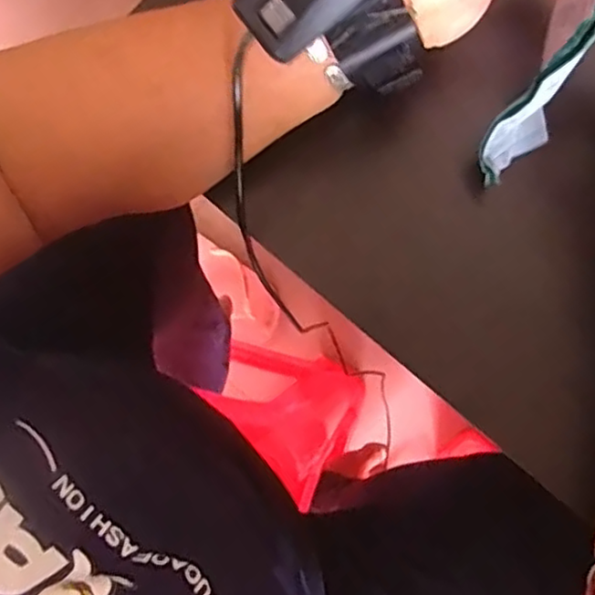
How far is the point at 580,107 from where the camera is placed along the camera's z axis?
34.2cm

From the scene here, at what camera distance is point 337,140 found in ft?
1.210

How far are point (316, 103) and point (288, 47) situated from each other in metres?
0.061

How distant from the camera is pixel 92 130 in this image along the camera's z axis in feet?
0.904

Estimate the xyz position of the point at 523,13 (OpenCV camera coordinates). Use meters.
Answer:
(0.121, -0.152, 0.313)

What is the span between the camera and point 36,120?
274 mm

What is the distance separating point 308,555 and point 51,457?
278mm

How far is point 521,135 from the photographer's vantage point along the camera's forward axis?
0.313m

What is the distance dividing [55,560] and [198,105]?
18.0 centimetres

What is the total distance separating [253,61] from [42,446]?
0.557ft

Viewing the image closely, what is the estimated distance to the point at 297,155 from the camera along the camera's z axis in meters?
0.371

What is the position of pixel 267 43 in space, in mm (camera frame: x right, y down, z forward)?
(-11, -98, 231)

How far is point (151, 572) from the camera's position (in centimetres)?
23.7

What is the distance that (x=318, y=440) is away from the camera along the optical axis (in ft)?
2.391

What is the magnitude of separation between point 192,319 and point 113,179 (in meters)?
0.441

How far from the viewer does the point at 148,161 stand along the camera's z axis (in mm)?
283

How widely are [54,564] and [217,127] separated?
0.579 ft

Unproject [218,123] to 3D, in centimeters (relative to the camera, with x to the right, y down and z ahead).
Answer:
(-3.5, -8.0, 28.0)
